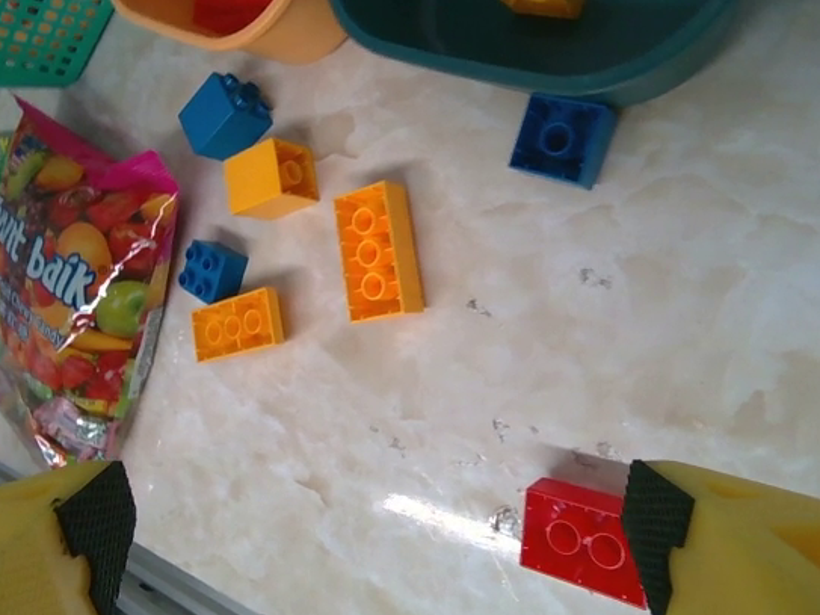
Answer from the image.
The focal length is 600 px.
1. If a sheet slid horizontally across the camera's lens and covered the blue lego at x=213, y=271 before the small blue four-stud plastic brick at x=565, y=135, which side did it come in from, left or right?
left
2. If something moved straight from the lens to each object at the same pace, which trip, to the small blue four-stud plastic brick at x=565, y=135 or the blue lego at x=213, y=271, would be slower?
the blue lego
3. Which side of the frame, left or right, holds the red lego at x=576, y=543?
right
4. Which would a tape measure from the camera show a bigger reading for, the red lego at x=576, y=543 or the blue lego at x=213, y=271?
the blue lego
5. If I exchange the positions of the red lego at x=576, y=543 and the blue lego at x=213, y=271, which way does the red lego at x=576, y=543 travel in this photo, left or right?
left
